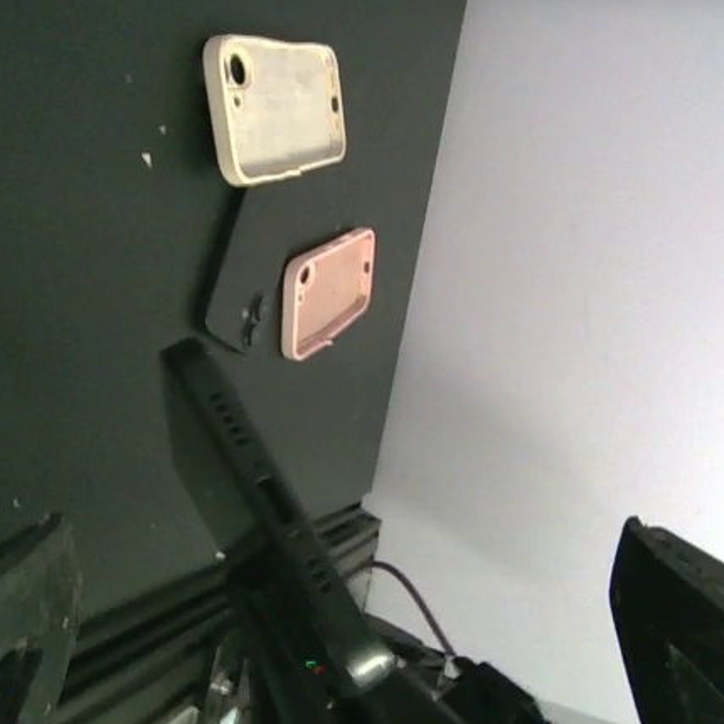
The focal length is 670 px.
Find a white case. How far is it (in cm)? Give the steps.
Location: (273, 90)
Edge pixels: (266, 39), (287, 177)
Span in the image = sqrt((287 - 266)^2 + (177 - 39)^2) = 140 px
True span ≈ 7.8 cm
Depth = focal length * true span / span in the image = 670 * 7.8 / 140 = 37.3 cm
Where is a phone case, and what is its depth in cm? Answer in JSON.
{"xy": [329, 278], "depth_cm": 52.3}
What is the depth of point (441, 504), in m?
0.81
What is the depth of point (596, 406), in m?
0.76
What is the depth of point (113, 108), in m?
0.28
